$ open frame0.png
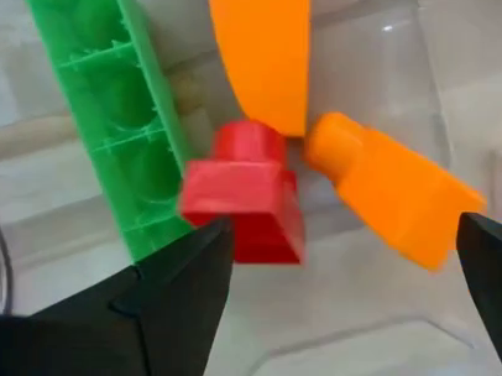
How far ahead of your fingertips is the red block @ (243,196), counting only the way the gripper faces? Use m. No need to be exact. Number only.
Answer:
0.02
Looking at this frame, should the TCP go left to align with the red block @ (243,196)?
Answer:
Yep.
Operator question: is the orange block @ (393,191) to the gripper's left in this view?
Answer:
Nope.
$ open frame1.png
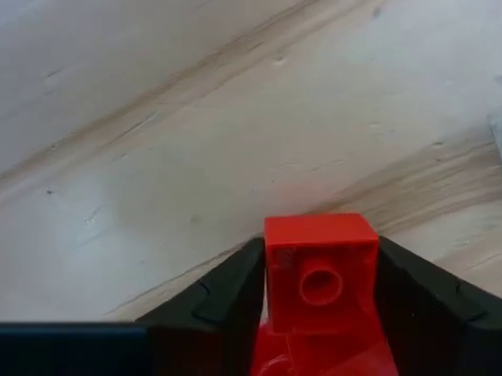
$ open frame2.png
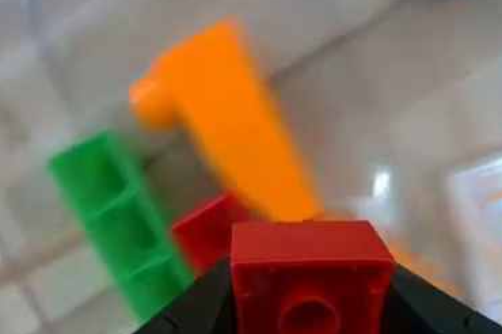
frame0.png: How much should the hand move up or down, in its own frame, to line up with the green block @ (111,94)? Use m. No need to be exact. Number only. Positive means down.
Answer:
-0.03
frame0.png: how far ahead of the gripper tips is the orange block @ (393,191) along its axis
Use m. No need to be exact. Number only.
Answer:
0.04
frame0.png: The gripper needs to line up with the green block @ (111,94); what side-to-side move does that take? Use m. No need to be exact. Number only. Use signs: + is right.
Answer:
-0.09
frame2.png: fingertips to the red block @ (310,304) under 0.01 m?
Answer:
Nope.
